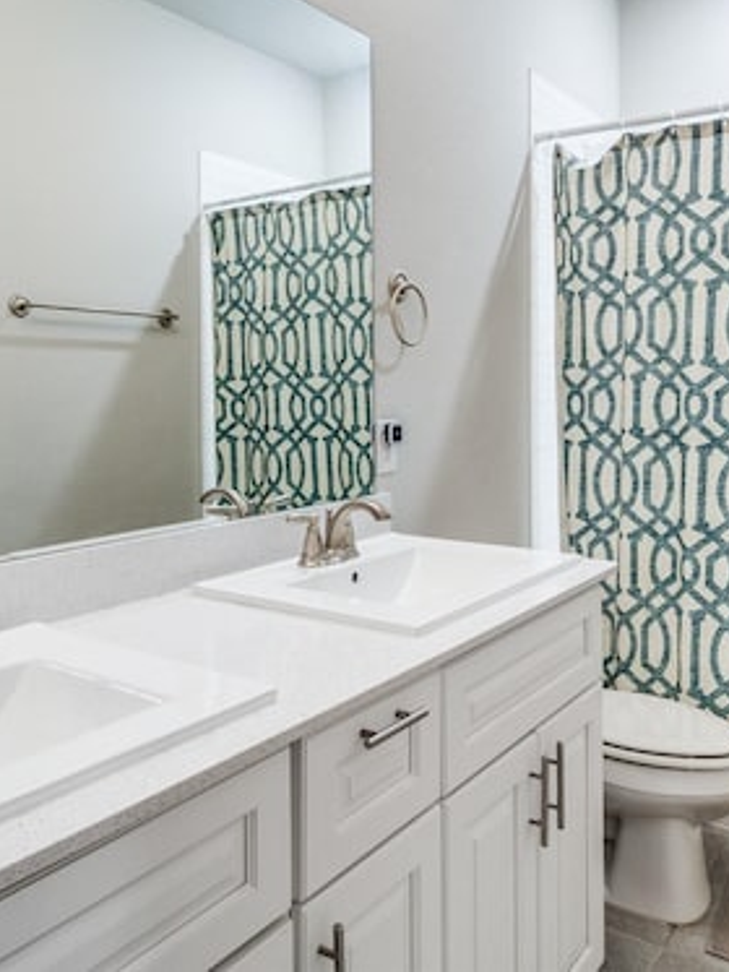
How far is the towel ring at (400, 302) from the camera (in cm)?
196.0
